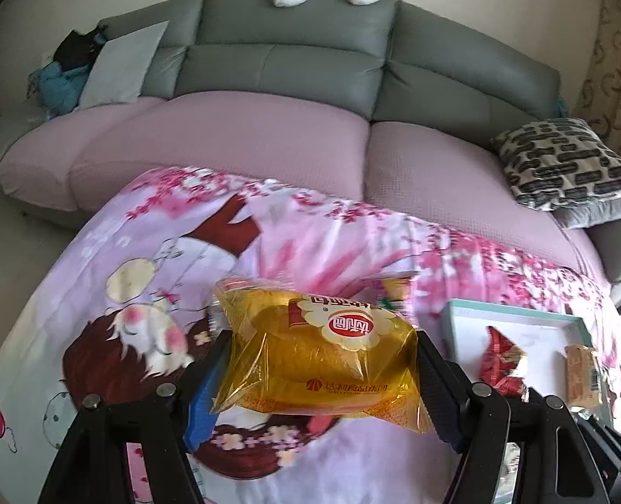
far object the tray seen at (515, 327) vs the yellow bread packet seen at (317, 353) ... the tray
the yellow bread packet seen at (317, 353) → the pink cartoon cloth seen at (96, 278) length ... 11.8 in
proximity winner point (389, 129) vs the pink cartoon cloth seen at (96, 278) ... the pink cartoon cloth seen at (96, 278)
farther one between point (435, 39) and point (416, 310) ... point (435, 39)
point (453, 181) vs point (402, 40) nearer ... point (453, 181)
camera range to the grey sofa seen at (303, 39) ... 30.4 in
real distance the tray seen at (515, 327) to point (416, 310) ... 6.2 in
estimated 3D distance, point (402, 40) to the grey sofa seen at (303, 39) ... 14.1 in
